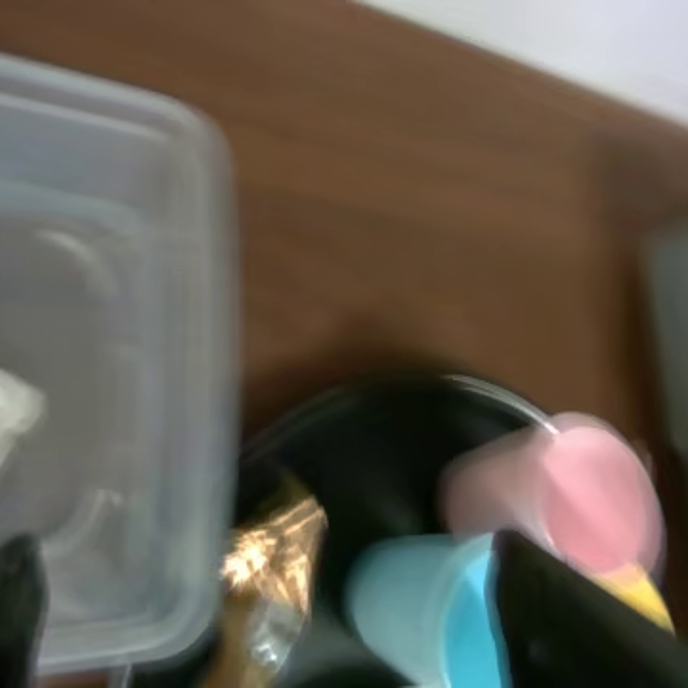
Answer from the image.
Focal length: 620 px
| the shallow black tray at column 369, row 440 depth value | 35 centimeters |
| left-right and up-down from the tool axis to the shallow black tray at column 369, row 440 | 6 centimeters to the right and 13 centimeters down |
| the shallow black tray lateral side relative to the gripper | right |
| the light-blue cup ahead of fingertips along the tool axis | 11 centimeters |
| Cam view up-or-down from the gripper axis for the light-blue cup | down |
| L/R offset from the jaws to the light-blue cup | 6 centimeters to the right |
